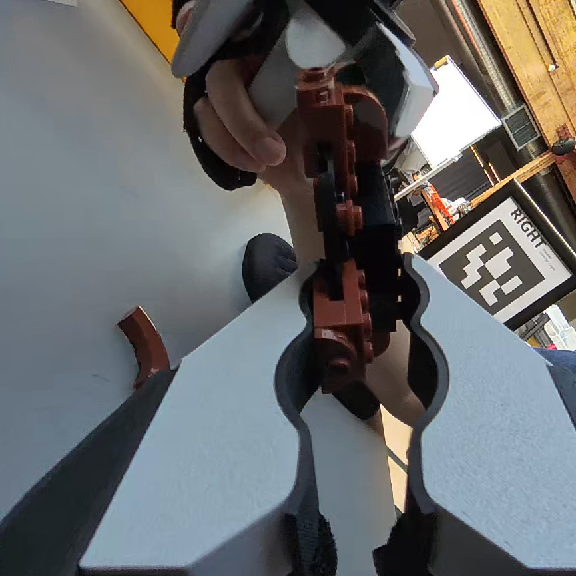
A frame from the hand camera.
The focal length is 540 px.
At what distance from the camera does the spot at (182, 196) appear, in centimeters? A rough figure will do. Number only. 42
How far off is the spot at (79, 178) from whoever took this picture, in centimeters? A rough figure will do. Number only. 32
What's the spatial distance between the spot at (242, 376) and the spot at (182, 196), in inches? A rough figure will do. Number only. 14
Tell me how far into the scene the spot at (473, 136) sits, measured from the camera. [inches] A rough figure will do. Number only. 153
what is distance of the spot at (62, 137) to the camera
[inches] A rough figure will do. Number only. 13
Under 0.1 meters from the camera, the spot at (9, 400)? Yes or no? no
